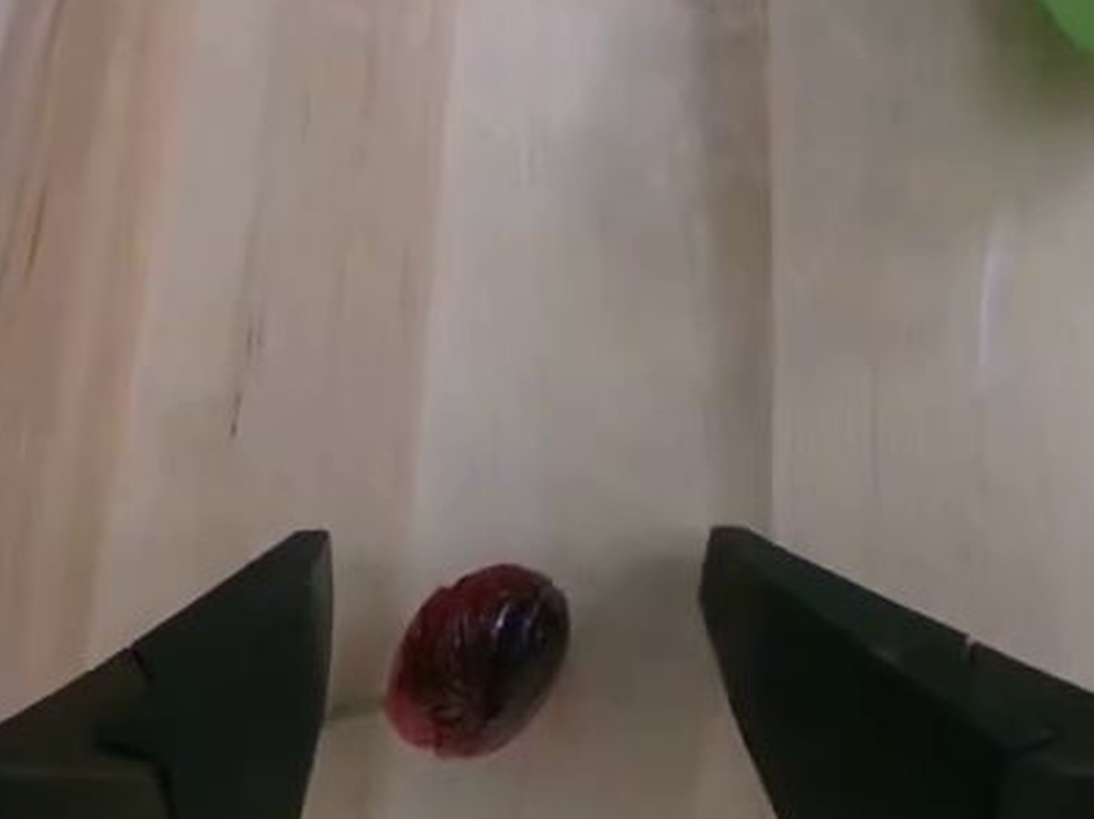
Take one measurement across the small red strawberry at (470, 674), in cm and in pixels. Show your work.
Actual size ≈ 2.1 cm
Opposite edges: (432, 752), (524, 568)
Size in pixels = √((524 − 432)² + (752 − 568)²) = 206 px
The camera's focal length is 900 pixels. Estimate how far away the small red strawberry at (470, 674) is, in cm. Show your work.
Distance from the camera = focal length × actual size / size in pixels = 900 × 2.1 / 206 = 9.2 cm
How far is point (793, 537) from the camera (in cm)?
9.8
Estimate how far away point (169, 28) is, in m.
0.130
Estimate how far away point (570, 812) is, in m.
0.096
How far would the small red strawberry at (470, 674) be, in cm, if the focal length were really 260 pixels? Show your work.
Distance from the camera = focal length × actual size / size in pixels = 260 × 2.1 / 206 = 2.7 cm
